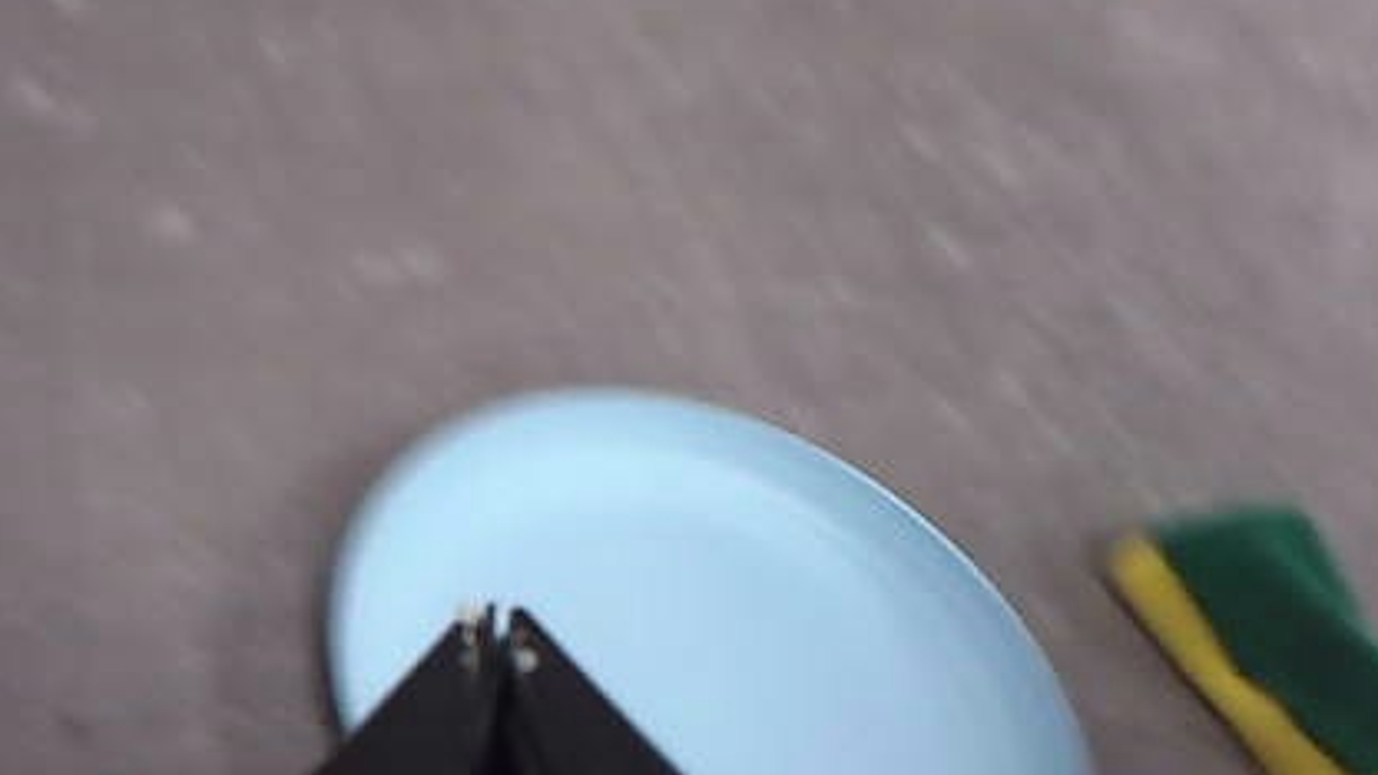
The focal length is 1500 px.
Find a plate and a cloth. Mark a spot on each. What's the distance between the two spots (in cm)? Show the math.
Plate: pixel (737, 670), depth ~ 41.4 cm
Cloth: pixel (1316, 670), depth ~ 43.9 cm
Gap in the image plane ~ 17.2 cm
Depth gap = 43.9 - 41.4 = 2.5 cm
Straight-line distance = sqrt(gap in the image plane**2 + depth gap**2) = sqrt(17.2**2 + 2.5**2) = 17.4 cm
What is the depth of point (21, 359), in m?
0.435
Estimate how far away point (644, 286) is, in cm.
54.6
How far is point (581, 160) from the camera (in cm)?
59.8
